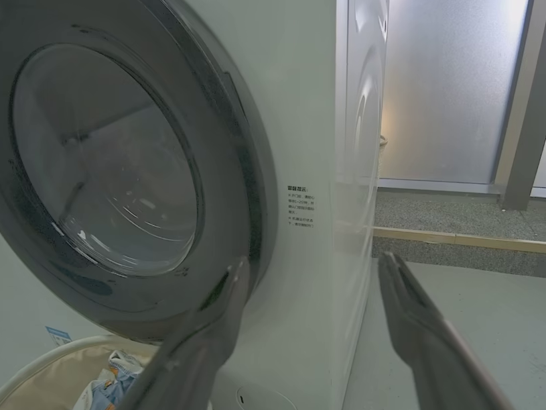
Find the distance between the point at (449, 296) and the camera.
34.5 inches

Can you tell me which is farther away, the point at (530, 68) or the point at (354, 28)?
the point at (530, 68)

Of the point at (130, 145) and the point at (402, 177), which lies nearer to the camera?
the point at (130, 145)

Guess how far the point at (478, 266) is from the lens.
38.0 inches

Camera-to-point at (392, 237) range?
40.8 inches

